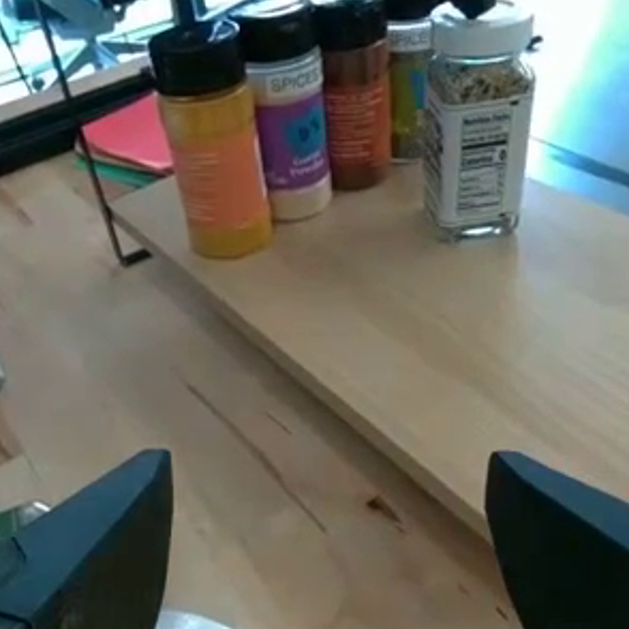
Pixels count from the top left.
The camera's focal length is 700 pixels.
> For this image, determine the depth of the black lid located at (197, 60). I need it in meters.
0.311 m
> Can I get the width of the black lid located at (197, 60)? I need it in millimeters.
39 mm
